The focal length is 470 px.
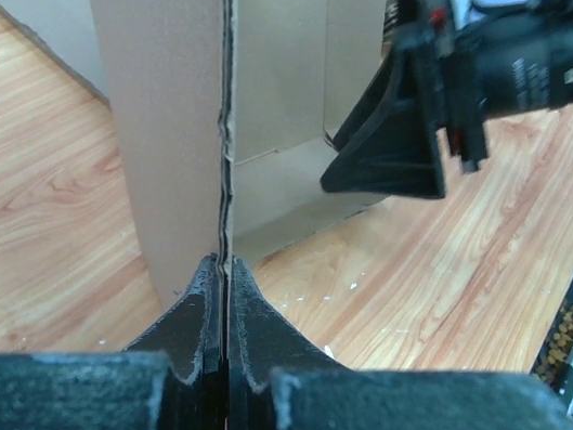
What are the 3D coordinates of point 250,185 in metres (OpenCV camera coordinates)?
(-0.033, -0.026, 0.418)

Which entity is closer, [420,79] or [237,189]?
[420,79]

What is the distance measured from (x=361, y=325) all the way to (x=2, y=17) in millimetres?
491

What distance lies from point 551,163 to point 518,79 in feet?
1.091

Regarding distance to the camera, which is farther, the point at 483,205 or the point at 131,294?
the point at 483,205

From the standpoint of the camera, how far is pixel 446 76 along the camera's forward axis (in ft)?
0.814

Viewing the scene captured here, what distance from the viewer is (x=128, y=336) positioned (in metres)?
0.309

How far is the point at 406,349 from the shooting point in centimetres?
35.8

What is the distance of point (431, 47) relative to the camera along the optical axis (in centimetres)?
23.8

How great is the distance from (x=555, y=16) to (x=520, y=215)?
0.266m

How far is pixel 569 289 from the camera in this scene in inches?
17.13

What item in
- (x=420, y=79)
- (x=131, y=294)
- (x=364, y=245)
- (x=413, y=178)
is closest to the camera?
(x=420, y=79)

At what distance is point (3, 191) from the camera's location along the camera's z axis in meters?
0.351

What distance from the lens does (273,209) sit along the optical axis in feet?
1.337

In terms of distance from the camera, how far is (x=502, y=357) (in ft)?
1.229

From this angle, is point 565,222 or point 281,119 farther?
point 565,222

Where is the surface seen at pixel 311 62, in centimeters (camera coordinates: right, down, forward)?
(1.9, -12.4, 38.4)

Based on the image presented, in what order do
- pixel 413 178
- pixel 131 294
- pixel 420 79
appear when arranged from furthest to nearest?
pixel 131 294, pixel 413 178, pixel 420 79

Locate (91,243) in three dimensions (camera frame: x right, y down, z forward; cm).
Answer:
(-15.0, 2.2, 34.4)

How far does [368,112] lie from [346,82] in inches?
3.77

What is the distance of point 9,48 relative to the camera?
453 millimetres

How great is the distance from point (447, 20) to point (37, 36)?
400 mm

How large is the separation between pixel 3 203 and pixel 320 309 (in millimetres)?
261
